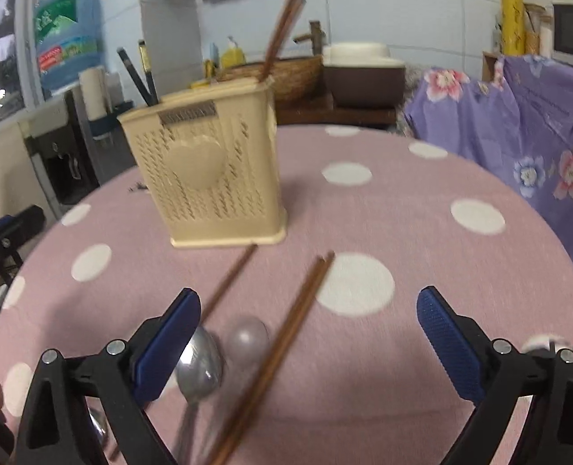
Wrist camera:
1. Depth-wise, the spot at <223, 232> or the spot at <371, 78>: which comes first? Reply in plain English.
The spot at <223, 232> is nearer the lens.
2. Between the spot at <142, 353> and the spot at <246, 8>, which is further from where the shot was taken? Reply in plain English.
The spot at <246, 8> lies farther out.
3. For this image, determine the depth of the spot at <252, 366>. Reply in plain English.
Roughly 17.8 cm from the viewpoint.
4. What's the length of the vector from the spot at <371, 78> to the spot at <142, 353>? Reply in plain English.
Close to 71.3 cm.
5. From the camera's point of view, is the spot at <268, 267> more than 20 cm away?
yes
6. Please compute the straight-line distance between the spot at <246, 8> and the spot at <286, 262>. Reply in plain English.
It's about 117.6 cm.
